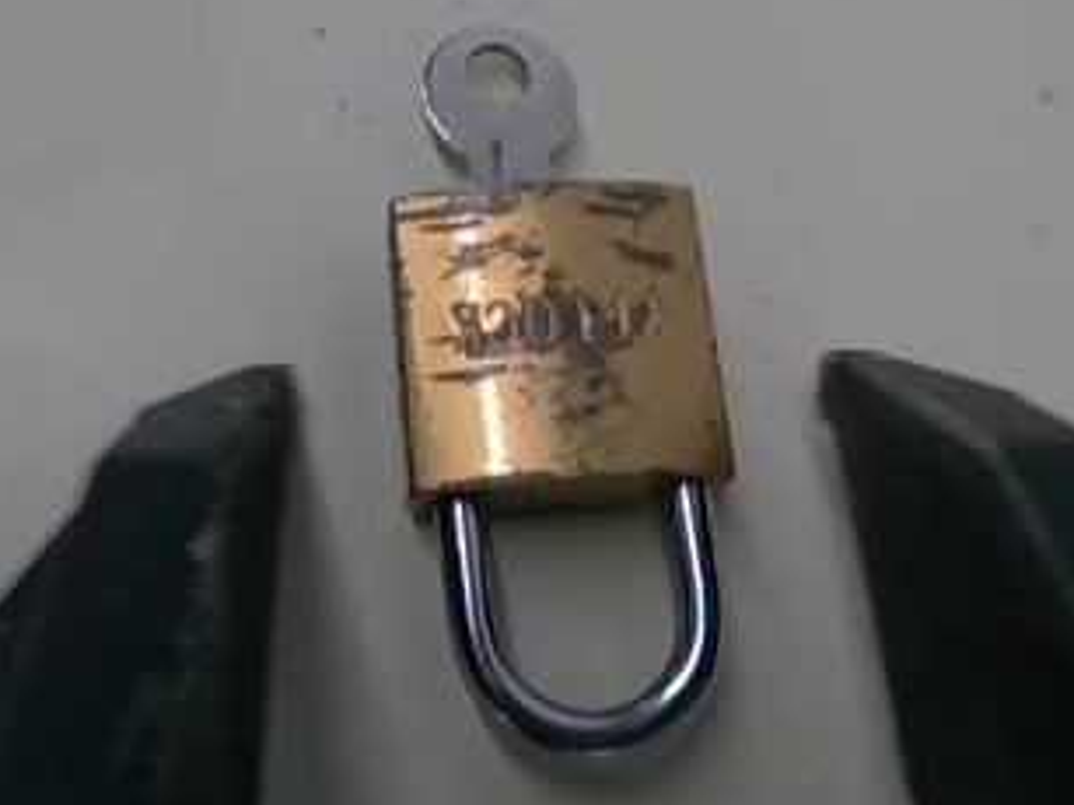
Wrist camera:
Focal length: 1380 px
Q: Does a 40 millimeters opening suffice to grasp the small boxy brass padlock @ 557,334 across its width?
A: yes
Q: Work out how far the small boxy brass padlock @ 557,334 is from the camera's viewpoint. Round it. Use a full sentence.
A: The distance from the camera to the small boxy brass padlock @ 557,334 is 10 centimeters.
